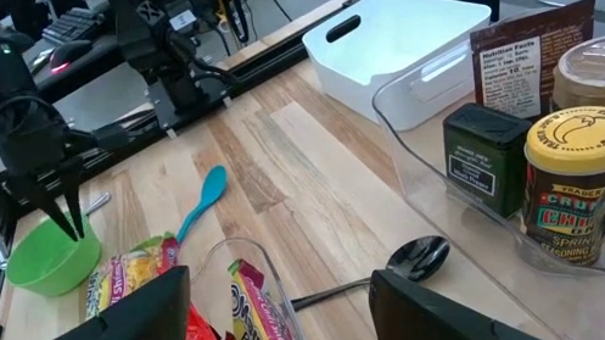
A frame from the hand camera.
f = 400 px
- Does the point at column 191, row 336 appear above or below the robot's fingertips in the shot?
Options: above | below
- below
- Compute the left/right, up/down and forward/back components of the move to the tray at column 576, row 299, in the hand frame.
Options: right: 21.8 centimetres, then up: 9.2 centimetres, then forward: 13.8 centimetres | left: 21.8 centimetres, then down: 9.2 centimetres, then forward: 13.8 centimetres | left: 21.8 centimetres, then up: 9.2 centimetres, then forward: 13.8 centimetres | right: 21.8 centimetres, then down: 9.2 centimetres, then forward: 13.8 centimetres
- right: 21.8 centimetres, then down: 9.2 centimetres, then forward: 13.8 centimetres
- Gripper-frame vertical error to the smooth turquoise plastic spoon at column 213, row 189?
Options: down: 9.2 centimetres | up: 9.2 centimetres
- down: 9.2 centimetres
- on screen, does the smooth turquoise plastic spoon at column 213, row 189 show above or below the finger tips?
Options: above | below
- above
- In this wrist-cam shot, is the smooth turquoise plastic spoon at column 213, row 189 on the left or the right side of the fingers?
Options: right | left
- left
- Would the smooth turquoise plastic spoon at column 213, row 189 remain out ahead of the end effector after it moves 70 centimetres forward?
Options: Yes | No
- No
